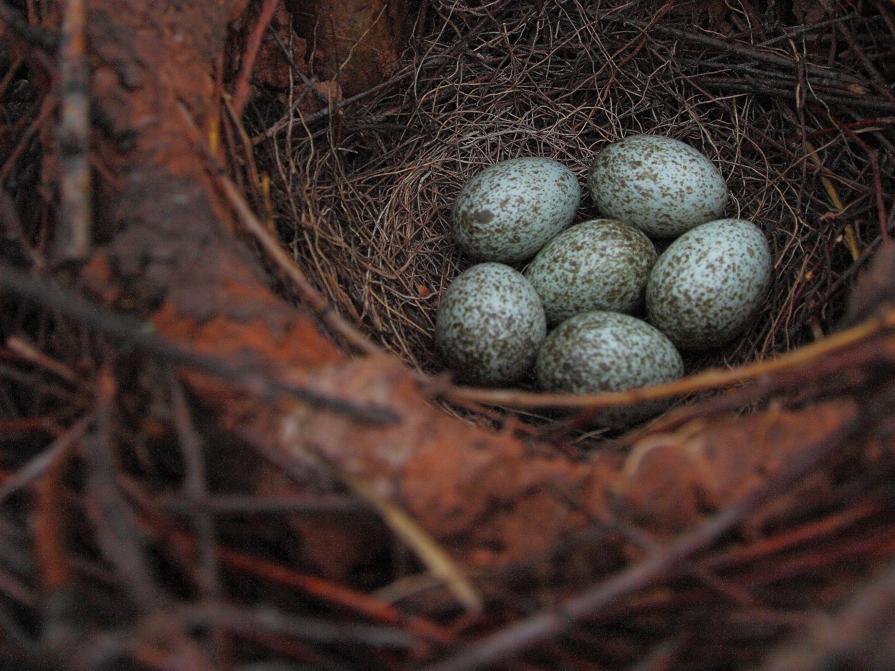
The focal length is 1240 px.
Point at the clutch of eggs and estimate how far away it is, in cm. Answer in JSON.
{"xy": [600, 272], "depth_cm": 28.7}
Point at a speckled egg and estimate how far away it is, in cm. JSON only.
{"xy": [607, 360], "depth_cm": 26.2}
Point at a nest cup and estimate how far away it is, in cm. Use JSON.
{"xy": [602, 85], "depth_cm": 32.5}
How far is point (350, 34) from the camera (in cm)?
29.2
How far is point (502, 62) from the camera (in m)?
0.324
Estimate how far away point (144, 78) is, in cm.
21.4
